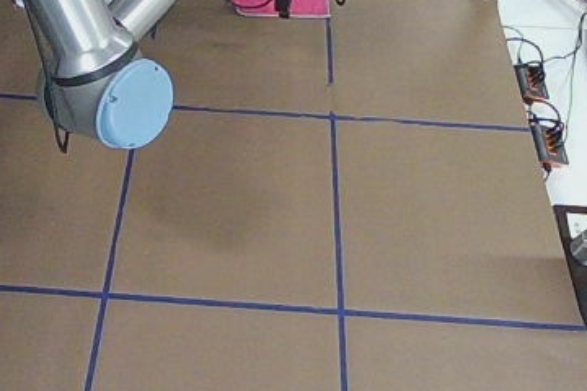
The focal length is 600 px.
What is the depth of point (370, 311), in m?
1.006
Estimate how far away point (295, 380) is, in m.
0.945
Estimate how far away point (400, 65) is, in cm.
132.1
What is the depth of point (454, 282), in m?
1.037
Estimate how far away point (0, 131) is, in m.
1.218
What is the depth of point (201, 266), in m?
1.053
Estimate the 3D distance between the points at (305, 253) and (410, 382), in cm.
26.0
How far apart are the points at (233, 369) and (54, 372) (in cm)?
28.4
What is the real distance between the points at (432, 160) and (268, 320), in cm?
46.1
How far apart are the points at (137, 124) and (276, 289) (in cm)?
43.8
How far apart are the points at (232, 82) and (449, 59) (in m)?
0.485
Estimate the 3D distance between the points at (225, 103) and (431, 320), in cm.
56.5
